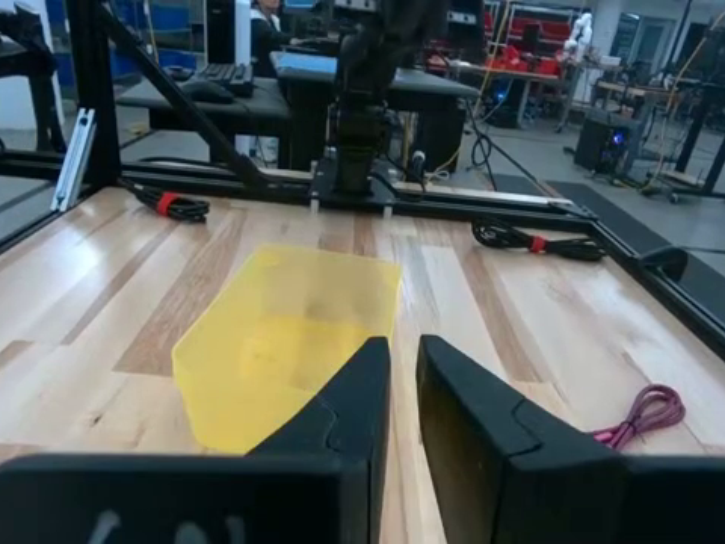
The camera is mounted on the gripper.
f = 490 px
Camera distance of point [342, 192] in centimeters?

71.8 cm

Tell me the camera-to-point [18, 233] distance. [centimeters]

53.4 cm

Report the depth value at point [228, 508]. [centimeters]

3.4 cm

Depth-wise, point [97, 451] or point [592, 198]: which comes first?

point [97, 451]

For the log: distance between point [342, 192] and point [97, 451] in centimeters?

49.7 cm

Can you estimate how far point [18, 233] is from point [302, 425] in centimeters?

60.1 cm

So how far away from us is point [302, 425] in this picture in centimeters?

6.6 cm

